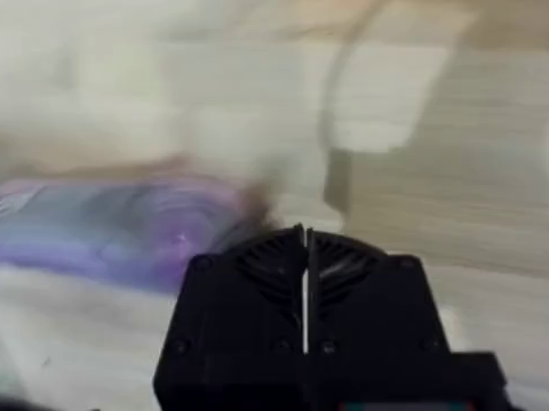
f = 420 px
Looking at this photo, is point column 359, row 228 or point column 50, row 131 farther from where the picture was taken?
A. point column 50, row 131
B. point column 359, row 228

A

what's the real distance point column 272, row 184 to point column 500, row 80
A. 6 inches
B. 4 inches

A

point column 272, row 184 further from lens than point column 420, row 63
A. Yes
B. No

A

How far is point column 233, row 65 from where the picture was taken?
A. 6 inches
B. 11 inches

B

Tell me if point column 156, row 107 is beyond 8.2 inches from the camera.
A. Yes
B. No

A

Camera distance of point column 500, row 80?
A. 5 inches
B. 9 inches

B

